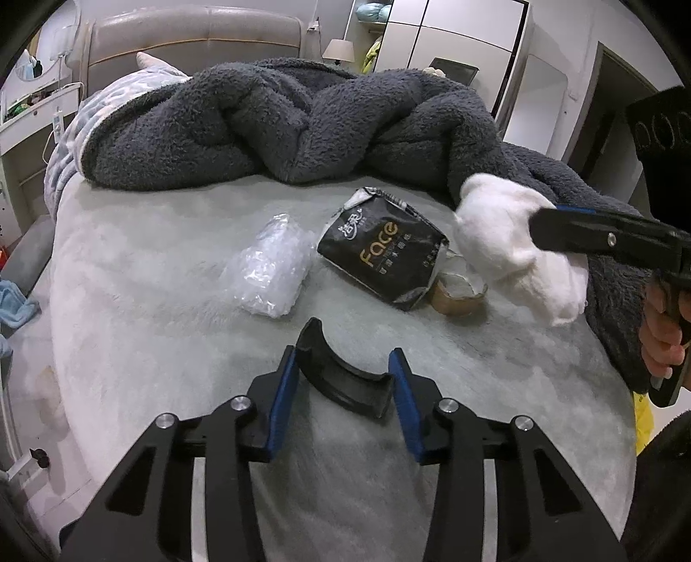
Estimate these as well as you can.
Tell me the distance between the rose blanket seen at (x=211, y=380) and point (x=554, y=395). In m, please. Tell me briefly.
I can't spot any rose blanket.
Find a dark grey fleece blanket and give the pixel.
(x=259, y=126)
Point (x=209, y=122) is how far from the camera? In m, please. Tell me briefly.
From the lens, point (x=209, y=122) is about 0.196 meters away.
What's the distance between point (x=546, y=357) and the pale bed cover seen at (x=130, y=268)? In m, please. Answer in a sentence.
The direct distance between point (x=546, y=357) and the pale bed cover seen at (x=130, y=268) works out to 0.320 meters.
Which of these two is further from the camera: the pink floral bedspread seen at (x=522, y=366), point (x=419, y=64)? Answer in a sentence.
I'd need a view that shows the pink floral bedspread, and this one doesn't.
